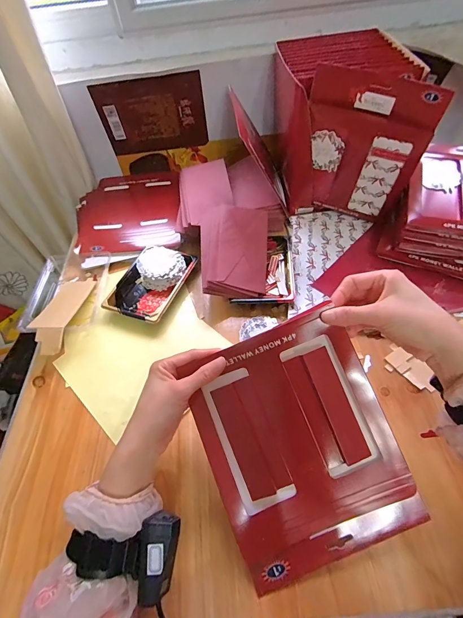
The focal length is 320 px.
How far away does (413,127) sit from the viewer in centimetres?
48.2

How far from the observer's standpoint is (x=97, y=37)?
66.9 cm

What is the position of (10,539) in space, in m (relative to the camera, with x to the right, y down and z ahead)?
(-0.259, 0.269, 0.374)

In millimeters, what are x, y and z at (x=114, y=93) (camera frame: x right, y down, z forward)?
(-246, -455, 675)

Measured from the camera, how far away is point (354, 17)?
66.3cm

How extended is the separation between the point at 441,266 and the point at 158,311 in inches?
18.72

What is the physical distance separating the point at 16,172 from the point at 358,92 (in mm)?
696

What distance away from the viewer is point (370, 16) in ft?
2.17

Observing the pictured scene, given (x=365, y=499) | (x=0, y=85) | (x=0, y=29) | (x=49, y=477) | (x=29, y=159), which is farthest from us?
(x=29, y=159)

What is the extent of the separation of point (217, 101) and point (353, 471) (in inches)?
29.46

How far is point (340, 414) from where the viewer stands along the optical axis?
13.69 inches

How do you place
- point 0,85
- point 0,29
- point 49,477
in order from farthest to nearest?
point 0,85
point 0,29
point 49,477

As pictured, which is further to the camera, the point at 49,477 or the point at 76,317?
the point at 76,317

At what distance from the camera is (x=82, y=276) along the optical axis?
624mm

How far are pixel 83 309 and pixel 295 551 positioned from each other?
0.46m

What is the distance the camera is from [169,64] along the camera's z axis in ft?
2.15

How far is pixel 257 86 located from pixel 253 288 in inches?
18.51

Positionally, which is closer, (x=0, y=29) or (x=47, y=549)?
(x=47, y=549)

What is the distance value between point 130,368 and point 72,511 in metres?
0.22

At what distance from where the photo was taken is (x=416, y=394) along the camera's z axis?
431 mm

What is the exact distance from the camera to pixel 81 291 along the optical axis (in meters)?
0.59

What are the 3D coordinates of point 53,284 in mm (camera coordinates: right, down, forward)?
(-335, -45, 604)

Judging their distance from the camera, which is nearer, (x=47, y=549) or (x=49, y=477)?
(x=47, y=549)
